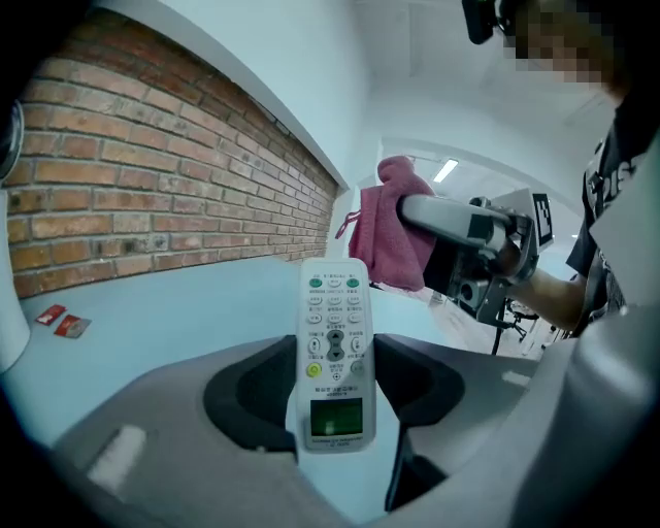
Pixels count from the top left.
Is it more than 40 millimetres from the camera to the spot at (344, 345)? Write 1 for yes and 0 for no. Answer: 1
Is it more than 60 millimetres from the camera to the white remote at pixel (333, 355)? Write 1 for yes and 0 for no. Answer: 1
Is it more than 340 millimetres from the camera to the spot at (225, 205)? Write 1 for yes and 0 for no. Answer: 1
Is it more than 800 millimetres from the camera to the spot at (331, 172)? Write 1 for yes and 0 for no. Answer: 1
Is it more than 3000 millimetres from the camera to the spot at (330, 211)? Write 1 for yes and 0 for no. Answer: 0
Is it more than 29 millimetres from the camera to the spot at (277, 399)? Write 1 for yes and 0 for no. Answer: 1
